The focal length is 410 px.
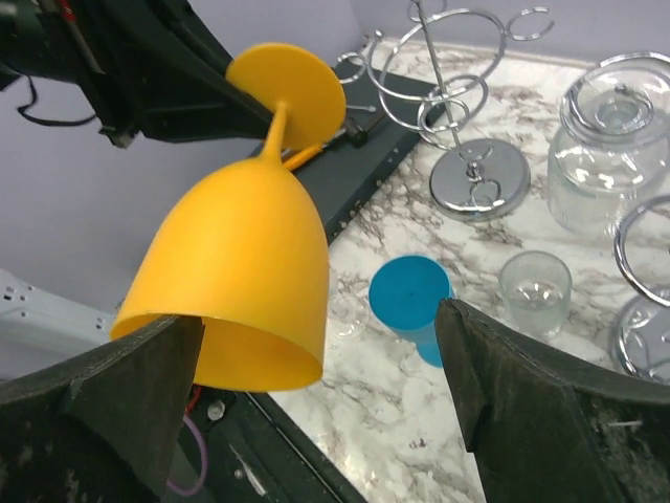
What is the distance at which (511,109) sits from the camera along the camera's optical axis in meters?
0.674

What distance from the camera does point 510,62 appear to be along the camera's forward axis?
0.725 meters

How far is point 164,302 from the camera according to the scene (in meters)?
0.135

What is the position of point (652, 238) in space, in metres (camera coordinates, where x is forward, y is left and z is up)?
(0.490, -0.380, 0.020)

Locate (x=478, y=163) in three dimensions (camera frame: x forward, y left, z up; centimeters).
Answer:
(60.7, -20.9, 13.4)

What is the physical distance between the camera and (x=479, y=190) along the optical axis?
1.976 feet

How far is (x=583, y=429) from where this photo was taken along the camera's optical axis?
0.207 feet

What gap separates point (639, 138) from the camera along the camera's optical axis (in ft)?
0.689

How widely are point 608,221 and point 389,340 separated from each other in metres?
0.348

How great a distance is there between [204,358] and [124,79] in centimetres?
16.0

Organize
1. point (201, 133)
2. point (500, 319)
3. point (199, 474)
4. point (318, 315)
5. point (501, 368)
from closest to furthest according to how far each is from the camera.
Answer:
point (501, 368), point (318, 315), point (201, 133), point (500, 319), point (199, 474)

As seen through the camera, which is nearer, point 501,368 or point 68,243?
point 501,368

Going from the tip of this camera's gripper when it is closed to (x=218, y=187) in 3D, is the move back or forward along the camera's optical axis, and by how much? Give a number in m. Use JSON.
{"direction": "forward", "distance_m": 0.026}

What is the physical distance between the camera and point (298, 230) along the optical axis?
0.565 feet

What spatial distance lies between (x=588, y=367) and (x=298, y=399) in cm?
54.6

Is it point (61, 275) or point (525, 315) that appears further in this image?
point (61, 275)

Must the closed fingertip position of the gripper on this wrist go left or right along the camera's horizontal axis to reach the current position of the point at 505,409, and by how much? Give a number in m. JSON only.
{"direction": "right", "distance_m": 0.045}

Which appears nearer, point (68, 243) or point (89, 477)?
point (89, 477)

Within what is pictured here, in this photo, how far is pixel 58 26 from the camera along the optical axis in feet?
0.651

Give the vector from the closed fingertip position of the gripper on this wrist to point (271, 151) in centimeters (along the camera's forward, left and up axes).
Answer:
(6.7, 2.9, 7.4)

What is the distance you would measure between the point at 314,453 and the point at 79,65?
0.498 metres

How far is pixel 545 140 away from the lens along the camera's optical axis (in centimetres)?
61.7

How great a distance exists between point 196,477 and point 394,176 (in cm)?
56.2

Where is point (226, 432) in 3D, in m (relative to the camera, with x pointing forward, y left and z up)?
(0.606, 0.166, -0.264)

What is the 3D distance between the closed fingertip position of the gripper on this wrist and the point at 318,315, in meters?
0.018

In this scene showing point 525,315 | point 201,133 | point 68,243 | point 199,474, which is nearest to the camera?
point 201,133

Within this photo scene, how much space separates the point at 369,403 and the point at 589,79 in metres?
0.440
